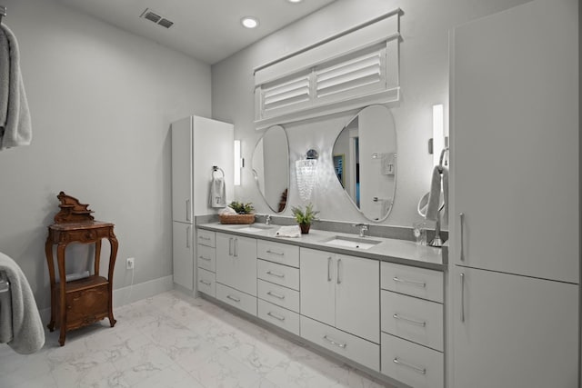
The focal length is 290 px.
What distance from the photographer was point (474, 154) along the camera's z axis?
4.67ft

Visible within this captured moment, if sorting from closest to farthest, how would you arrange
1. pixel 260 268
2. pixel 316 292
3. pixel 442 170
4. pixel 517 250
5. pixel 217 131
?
pixel 517 250
pixel 442 170
pixel 316 292
pixel 260 268
pixel 217 131

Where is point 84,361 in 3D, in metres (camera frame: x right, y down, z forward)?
(-1.48, 1.19, 2.07)

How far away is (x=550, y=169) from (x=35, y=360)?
3321mm

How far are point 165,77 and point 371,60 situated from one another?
239cm

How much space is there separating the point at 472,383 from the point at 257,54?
3.40 m

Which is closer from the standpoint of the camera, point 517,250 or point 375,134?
point 517,250

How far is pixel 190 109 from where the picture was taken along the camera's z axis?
3670mm

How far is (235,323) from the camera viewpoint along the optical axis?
8.67ft

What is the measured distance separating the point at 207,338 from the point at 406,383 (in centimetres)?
152

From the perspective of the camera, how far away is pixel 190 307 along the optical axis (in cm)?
299

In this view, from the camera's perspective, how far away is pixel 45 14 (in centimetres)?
255

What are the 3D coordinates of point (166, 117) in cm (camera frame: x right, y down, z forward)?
(-146, -90, 342)

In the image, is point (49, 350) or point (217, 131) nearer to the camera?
point (49, 350)

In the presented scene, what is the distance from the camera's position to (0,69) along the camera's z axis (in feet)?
4.03

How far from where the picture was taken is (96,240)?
2.52 metres

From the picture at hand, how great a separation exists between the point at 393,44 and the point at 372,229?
4.85 feet

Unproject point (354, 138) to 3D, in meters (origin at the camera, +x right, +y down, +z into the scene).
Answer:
(0.55, -0.48, 2.52)

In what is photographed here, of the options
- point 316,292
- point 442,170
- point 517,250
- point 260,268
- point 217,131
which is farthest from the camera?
point 217,131

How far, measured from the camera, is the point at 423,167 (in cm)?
216

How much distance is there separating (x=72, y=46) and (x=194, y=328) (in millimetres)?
2836

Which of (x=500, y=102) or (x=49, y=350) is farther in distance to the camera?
(x=49, y=350)

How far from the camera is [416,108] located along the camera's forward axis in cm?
218
